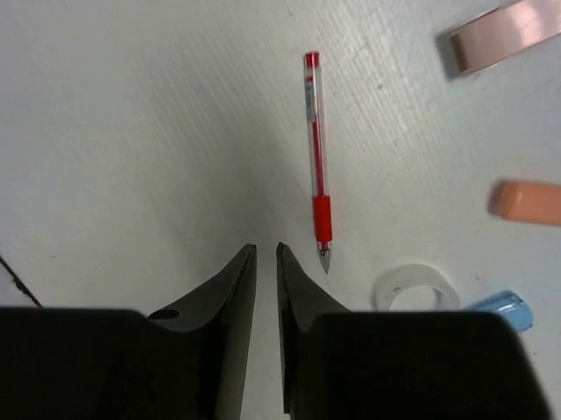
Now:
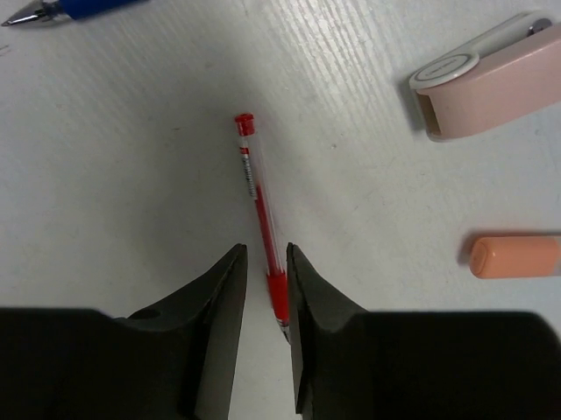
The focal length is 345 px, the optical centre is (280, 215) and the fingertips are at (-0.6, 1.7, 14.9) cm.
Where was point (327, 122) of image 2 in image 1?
[376, 65]
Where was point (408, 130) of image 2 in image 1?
[443, 77]
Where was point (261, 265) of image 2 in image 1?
[310, 191]
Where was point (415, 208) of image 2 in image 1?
[448, 150]
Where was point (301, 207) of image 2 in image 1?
[348, 140]
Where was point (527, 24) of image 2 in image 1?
out of view
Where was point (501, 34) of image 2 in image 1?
out of view
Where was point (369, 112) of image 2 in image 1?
[411, 59]
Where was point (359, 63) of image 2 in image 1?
[405, 19]
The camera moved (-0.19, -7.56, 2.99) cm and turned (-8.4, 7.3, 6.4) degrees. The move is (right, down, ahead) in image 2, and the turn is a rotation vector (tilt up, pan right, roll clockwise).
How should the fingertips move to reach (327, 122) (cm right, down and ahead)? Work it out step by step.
Same point in image 1: (376, 65)
Lens distortion: small
With the camera's turn undone = (376, 65) rotated by (8.4, -7.3, -6.4) degrees = (315, -3)
Shift in y = -3 − 122 = -125 px
Pixels from centre = -3 − 215 = -218 px
Depth = (focal length × move down − pixels from centre × move ahead) / shift = (345 × (-7.56) − (-218) × 2.99) / (-125) = (-2608.2 − (-651.82)) / (-125) = -1956.38 / (-125) = 15.7 cm
Right of the camera = (x − centre x) × depth / focal length = (327 − 280) × 15.7 / 345 = 2.1 cm
Down from the camera = (y − centre y) × depth / focal length = (122 − 215) × 15.7 / 345 = -4.2 cm
Offset = (right, down, depth) − fingertips = (2.1, -4.2, 15.7) − (-0.6, 1.7, 14.9) = (2.7, -5.9, 0.8) cm
Would closing now pinch that exact spot? no
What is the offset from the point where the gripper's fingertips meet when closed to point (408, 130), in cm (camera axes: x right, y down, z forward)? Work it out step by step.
Same point in image 1: (443, 77)
Lens distortion: small
With the camera's turn undone = (443, 77) rotated by (8.4, -7.3, -6.4) degrees = (383, 7)
Shift in y = 7 − 130 = -123 px
Pixels from centre = 7 − 215 = -208 px
Depth = (focal length × move down − pixels from centre × move ahead) / shift = (345 × (-7.56) − (-208) × 2.99) / (-123) = (-2608.2 − (-621.92)) / (-123) = -1986.28 / (-123) = 16.1 cm
Right of the camera = (x − centre x) × depth / focal length = (408 − 280) × 16.1 / 345 = 6.0 cm
Down from the camera = (y − centre y) × depth / focal length = (130 − 215) × 16.1 / 345 = -4.0 cm
Offset = (right, down, depth) − fingertips = (6.0, -4.0, 16.1) − (-0.6, 1.7, 14.9) = (6.6, -5.7, 1.2) cm
Would closing now pinch that exact spot? no
